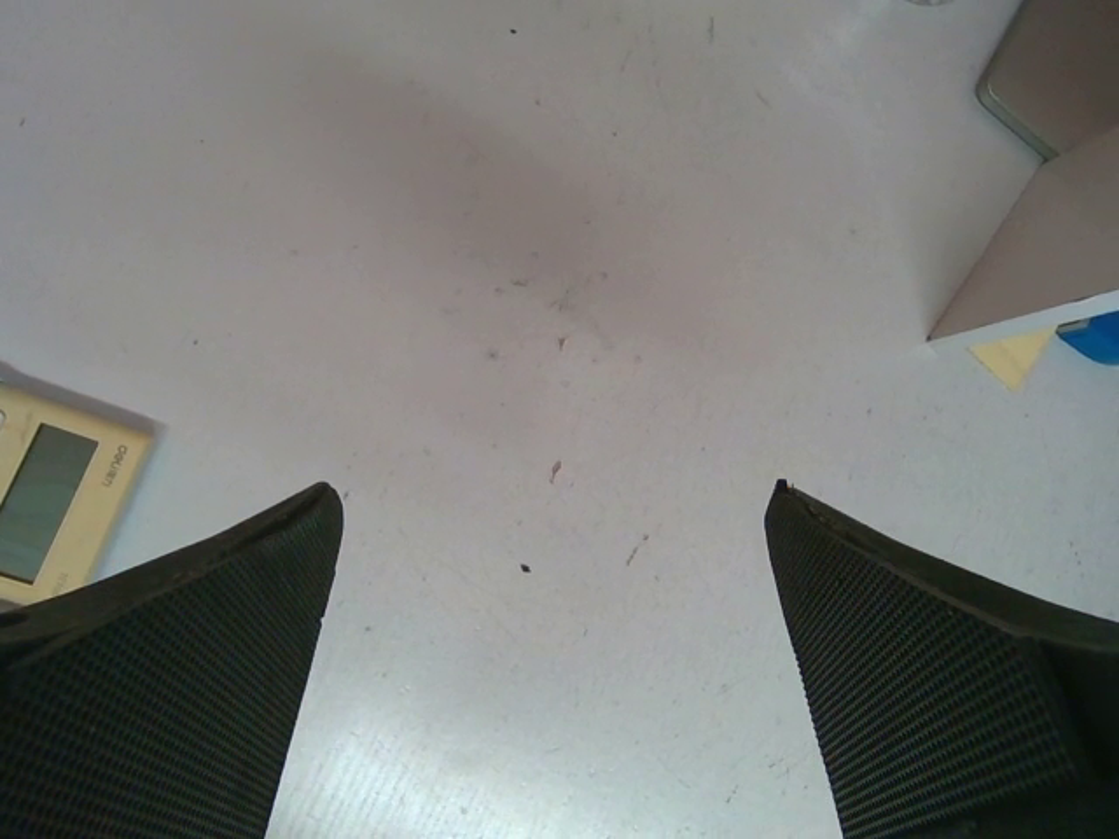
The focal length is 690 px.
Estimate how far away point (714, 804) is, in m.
0.334
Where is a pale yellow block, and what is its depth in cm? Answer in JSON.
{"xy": [1011, 357], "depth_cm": 39.6}
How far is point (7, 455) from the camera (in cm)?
26.9
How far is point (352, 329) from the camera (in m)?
0.316
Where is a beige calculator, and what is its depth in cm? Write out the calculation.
Position in the image: (72, 462)
Opposite edges: (10, 600), (76, 410)
Apparent size = √((76 − 10)² + (600 − 410)²) = 201 px
Real size ≈ 7.7 cm
Distance from the camera = focal length × real size / apparent size = 690 × 7.7 / 201 = 26.4 cm
